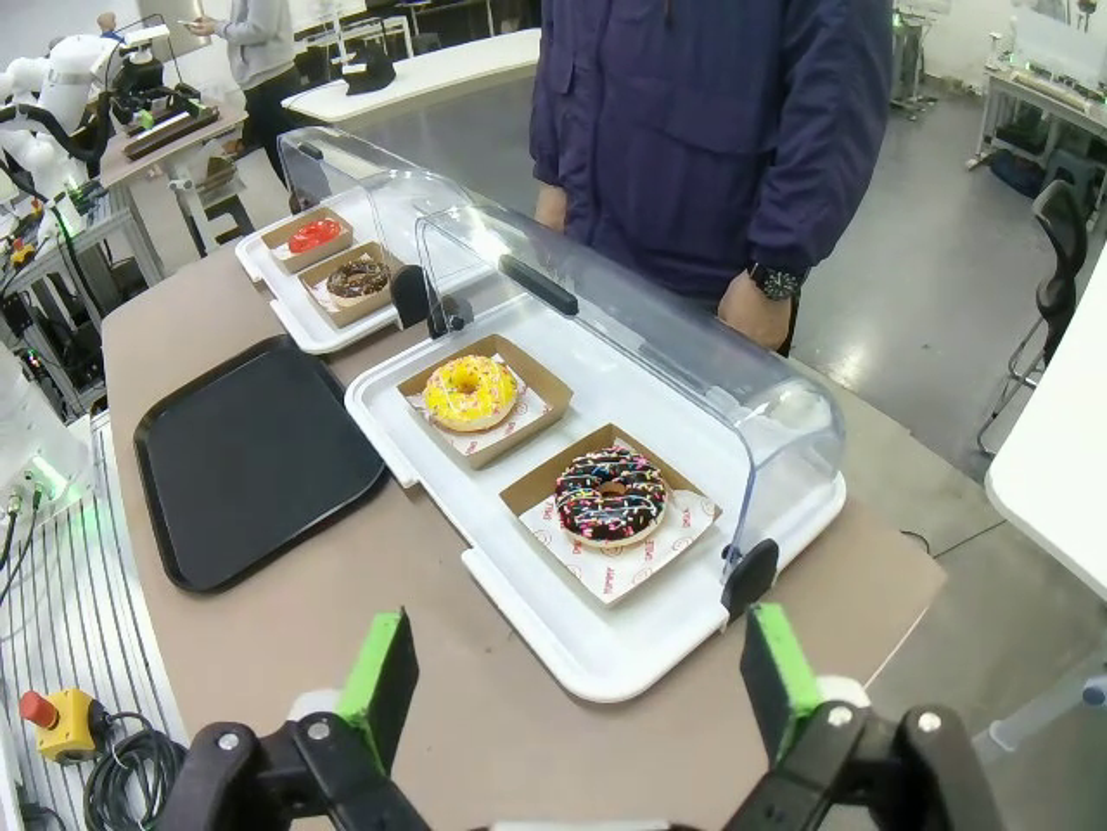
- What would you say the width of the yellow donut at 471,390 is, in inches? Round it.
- Close to 4 inches.
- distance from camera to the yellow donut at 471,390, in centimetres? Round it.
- 64 centimetres, roughly.
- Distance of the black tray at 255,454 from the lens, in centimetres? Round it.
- Looks like 64 centimetres.
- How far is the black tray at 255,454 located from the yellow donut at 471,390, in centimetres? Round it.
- I get 26 centimetres.
